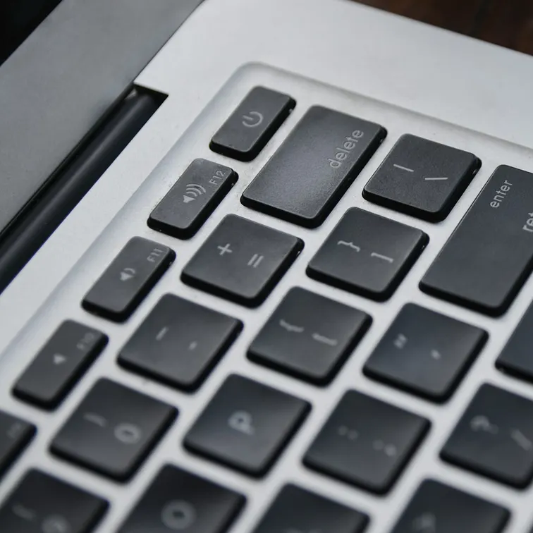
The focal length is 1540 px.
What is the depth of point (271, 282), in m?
0.259
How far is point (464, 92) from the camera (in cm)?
28.2
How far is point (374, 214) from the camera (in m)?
0.265
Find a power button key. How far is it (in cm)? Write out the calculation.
Location: (252, 124)
Endpoints: (220, 154), (283, 94)
Size in pixels = √((283 − 220)² + (154 − 94)²) = 87 px
True size ≈ 1.6 cm
Depth = focal length × true size ÷ size in pixels = 1540 × 1.6 ÷ 87 = 28.3 cm
